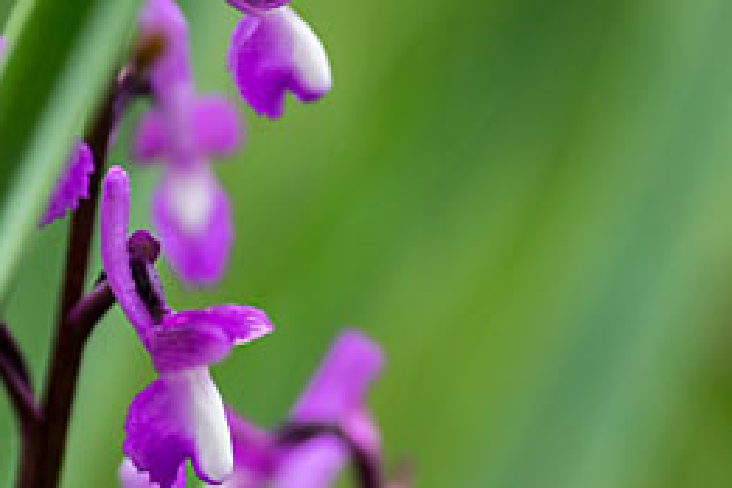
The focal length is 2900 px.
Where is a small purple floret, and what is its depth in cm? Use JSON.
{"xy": [172, 351], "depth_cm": 16.6}
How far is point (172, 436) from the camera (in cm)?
16.7
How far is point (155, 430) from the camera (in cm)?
16.7
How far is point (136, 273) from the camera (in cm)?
16.5
